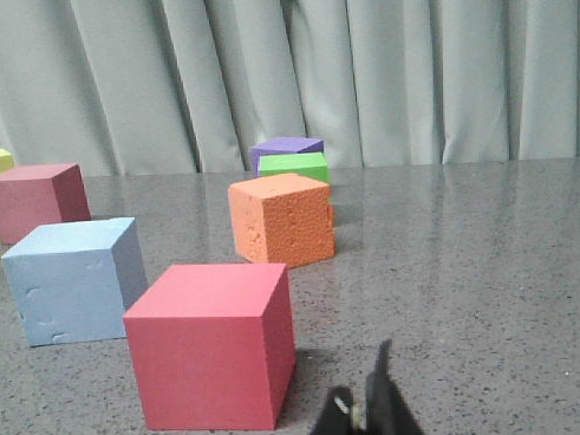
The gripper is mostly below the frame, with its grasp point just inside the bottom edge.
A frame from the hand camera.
The along-axis distance from the fingertips to the blue block at x=76, y=278 works out to 22 cm.
Only counting the approach direction, the red cube at x=212, y=344 is forward of the fingertip plane by 13 cm.
Compared with the jaws, the red cube at x=212, y=344 is off to the left.
The blue block at x=76, y=278 lies to the gripper's left.
